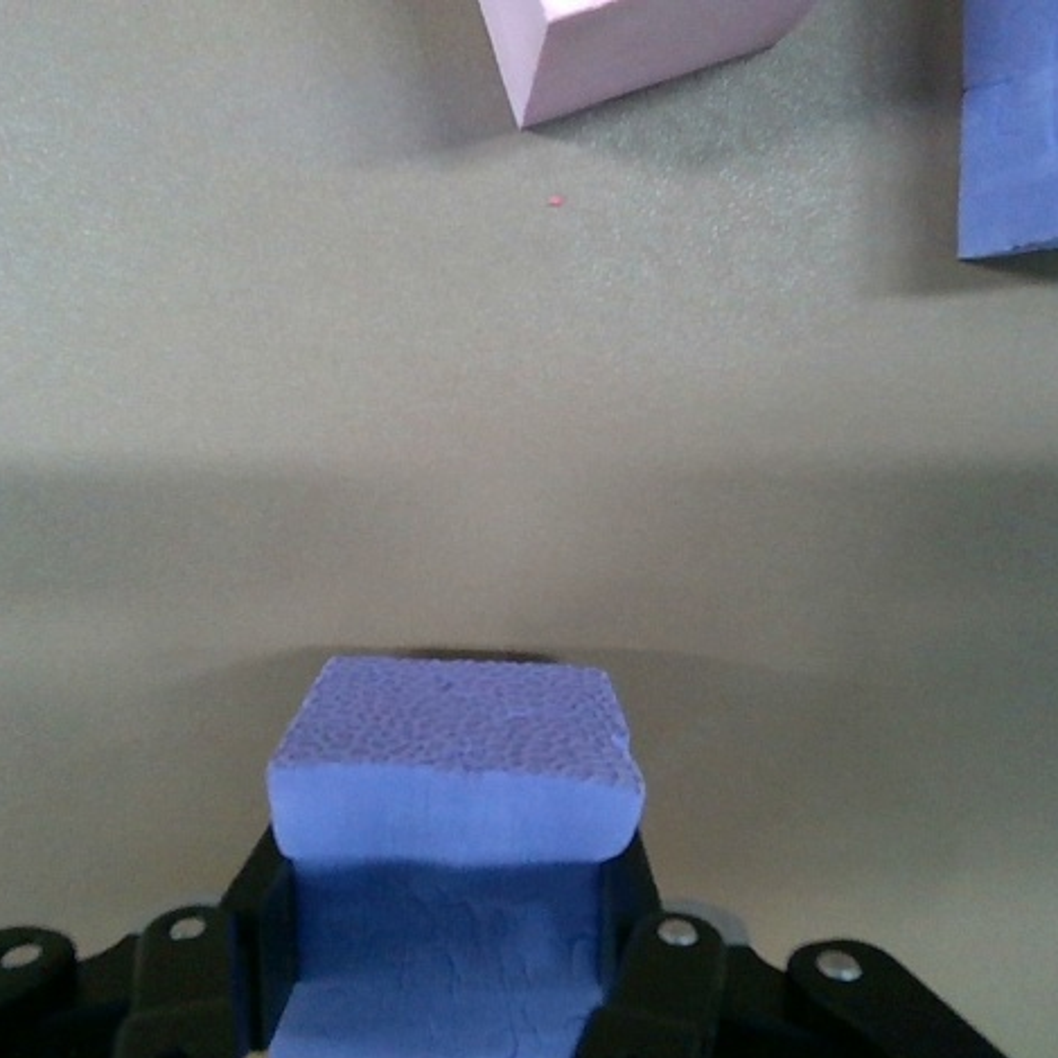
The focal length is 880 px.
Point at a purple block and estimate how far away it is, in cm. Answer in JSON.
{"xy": [461, 765], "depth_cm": 13.1}
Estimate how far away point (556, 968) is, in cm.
13.4
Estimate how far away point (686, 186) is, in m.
0.19
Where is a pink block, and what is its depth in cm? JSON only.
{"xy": [571, 55], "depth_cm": 14.5}
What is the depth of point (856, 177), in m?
0.19
